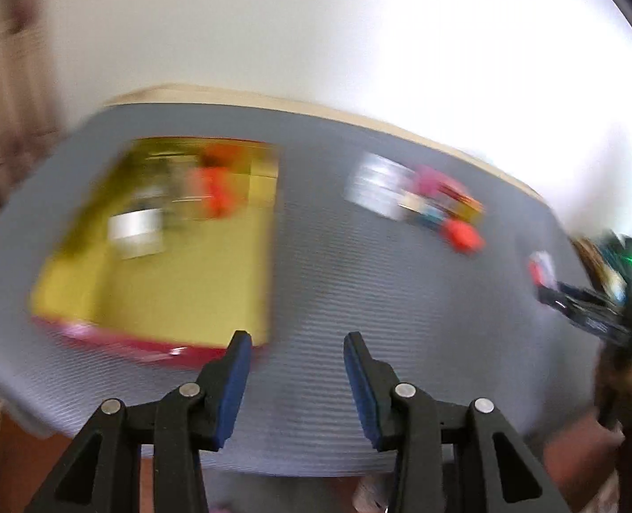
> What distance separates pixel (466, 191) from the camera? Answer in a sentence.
The distance between the lens and pixel (466, 191) is 43.3 cm.
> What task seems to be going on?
Small items seem to be being sorted or moved between the table and a container by robotic grippers.
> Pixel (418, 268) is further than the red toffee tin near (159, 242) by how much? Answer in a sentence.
Depth-wise, pixel (418, 268) exceeds the red toffee tin near (159, 242) by 6.1 cm.
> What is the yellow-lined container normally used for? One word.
Storage
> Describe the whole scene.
A blurry view shows a grey, ribbed table surface with a curved pale edge against a white wall. On the left is an open container with a gold-yellow inside and red rim, holding a few white and orange-red items, and a cluster of small colourful items lies towards the upper right. Black gripper fingers reach in from the bottom, and another dark gripper at the right seems to hold a small red and white item.
